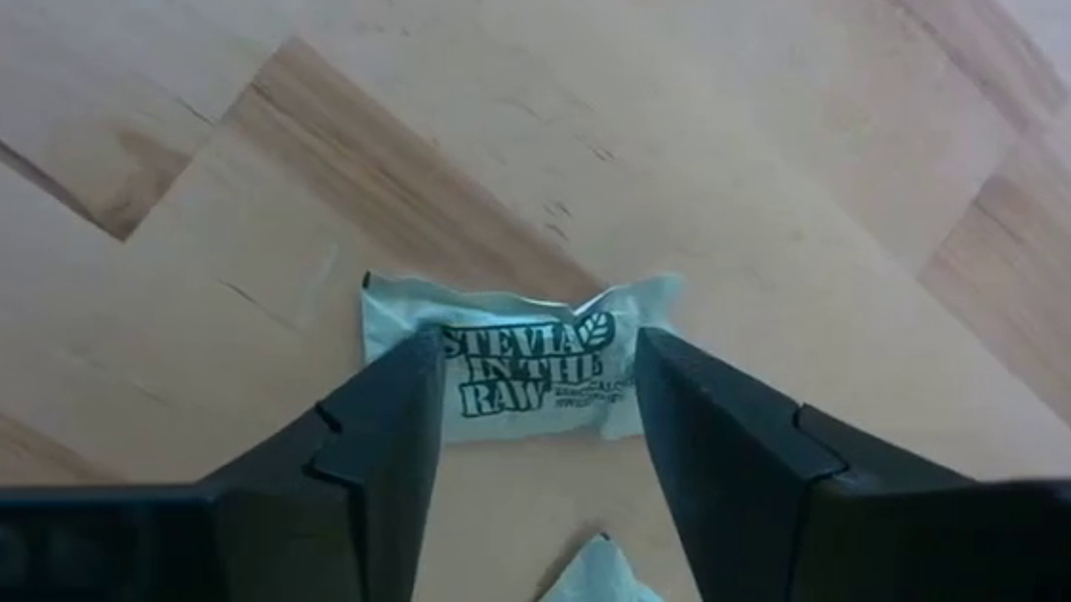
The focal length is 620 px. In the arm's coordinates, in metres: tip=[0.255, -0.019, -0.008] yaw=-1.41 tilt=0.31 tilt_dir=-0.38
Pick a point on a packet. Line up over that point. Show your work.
Packet: at (458, 345)
Going straight down, the gripper lands at: (550, 360)
Gap right in the image: about -0.017 m
Gap up in the image: about 0.003 m
Image right, in the arm's axes = (cos(yaw), sin(yaw)) = (cos(-1.41), sin(-1.41)) = (0.160, -0.987)
Image up, in the arm's axes = (-sin(yaw), cos(yaw)) = (0.987, 0.160)
Move = gap right * image right + gap up * image up = -0.017 * (0.160, -0.987) + 0.003 * (0.987, 0.160) = (0.000, 0.017) m
New position = tip + move = (0.255, -0.019) + (0.000, 0.017) = (0.255, -0.002) m
Length of the move = sqrt(0.000^2 + 0.017^2) = 0.017 m
Lined up before the move (within 0.02 m)? 0.017 < 0.02, so yes
